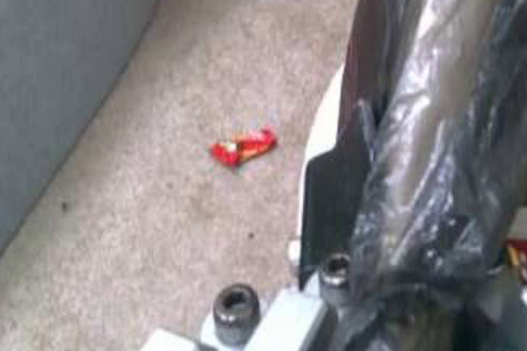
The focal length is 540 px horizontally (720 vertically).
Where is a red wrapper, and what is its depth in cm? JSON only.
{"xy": [243, 147], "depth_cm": 68.0}
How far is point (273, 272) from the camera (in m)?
0.576
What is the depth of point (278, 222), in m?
0.613
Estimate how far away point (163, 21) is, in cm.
86.1
